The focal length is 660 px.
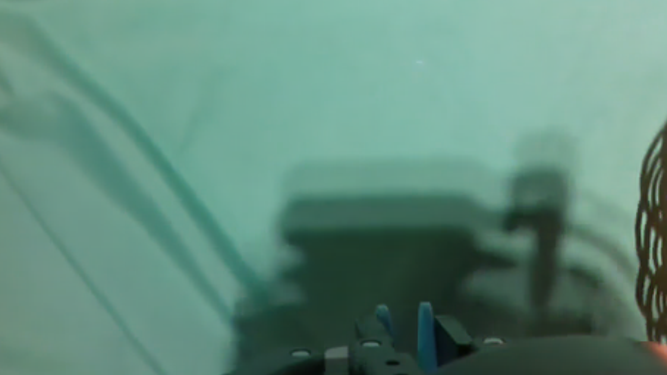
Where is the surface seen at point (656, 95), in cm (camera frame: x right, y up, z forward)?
(15.5, 4.4, 33.1)

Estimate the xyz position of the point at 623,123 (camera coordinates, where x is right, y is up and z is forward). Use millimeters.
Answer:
(141, 31, 333)

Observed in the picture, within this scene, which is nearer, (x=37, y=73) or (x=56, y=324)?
(x=37, y=73)

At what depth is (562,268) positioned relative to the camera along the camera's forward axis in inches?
13.48

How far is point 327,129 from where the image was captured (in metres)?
0.34

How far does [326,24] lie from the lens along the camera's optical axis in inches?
13.22

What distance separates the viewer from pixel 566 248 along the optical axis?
1.120 feet

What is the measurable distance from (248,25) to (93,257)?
14.9 centimetres

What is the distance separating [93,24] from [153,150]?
0.240ft

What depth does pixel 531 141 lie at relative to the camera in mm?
337

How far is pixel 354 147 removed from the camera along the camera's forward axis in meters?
0.34

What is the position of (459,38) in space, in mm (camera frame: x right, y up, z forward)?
(62, 74, 333)

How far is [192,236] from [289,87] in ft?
0.31

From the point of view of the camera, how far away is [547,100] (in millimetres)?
334

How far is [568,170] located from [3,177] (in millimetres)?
295

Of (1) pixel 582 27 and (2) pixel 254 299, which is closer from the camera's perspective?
(1) pixel 582 27

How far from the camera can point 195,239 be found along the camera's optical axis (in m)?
0.35

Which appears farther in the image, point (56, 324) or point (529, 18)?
point (56, 324)

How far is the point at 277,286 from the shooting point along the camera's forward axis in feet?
1.15

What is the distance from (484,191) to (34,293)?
0.815ft

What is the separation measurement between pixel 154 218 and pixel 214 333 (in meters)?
0.07
